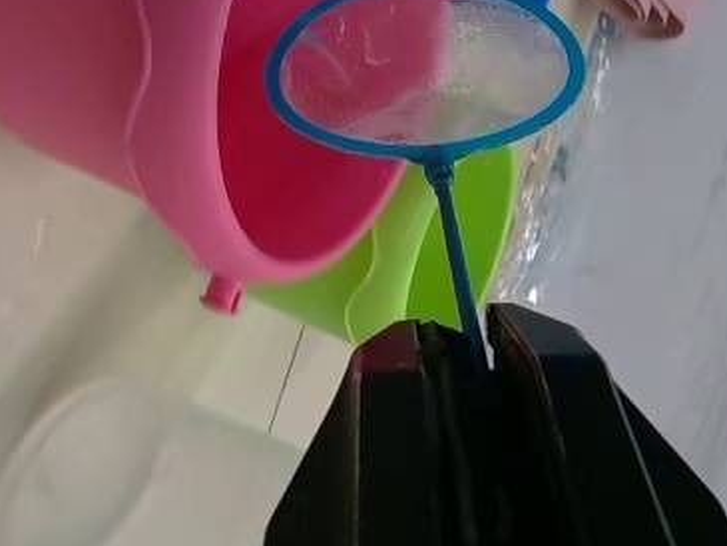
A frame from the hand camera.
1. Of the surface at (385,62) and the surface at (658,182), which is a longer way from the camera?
the surface at (658,182)
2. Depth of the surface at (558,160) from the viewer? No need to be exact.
779 mm
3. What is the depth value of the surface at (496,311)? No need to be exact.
90 mm
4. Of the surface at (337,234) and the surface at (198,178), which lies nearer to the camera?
the surface at (198,178)
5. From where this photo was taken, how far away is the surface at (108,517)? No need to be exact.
273 mm
